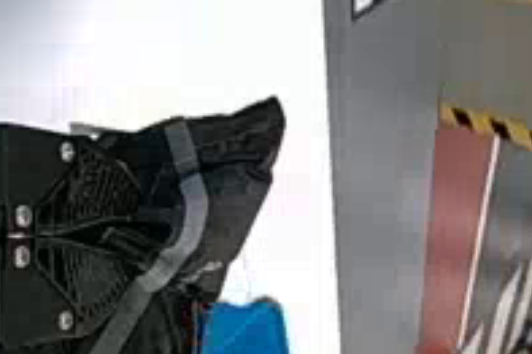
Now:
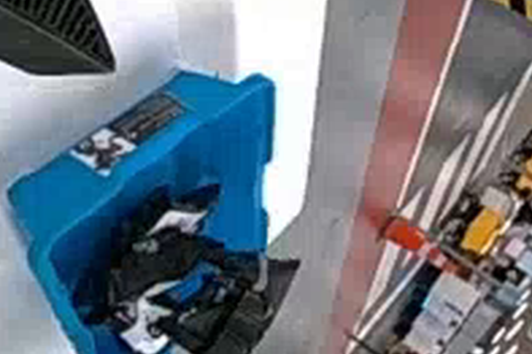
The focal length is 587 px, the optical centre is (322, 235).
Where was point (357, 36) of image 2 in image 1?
[391, 191]
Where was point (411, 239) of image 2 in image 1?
out of view
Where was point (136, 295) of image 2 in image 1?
out of view
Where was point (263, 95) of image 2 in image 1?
[272, 316]
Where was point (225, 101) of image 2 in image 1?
[237, 324]
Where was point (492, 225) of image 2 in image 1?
out of view
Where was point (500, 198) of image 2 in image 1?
out of view
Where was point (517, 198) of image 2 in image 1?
out of view
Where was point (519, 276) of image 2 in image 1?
out of view
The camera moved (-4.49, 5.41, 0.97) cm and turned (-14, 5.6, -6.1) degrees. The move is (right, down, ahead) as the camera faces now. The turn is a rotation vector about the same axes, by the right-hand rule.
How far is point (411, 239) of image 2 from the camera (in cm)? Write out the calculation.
Same point in image 1: out of view, so can't triangulate
Depth ≈ 533.7 cm
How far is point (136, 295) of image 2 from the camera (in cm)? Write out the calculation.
Same point in image 1: out of view, so can't triangulate
Depth ≈ 54.0 cm
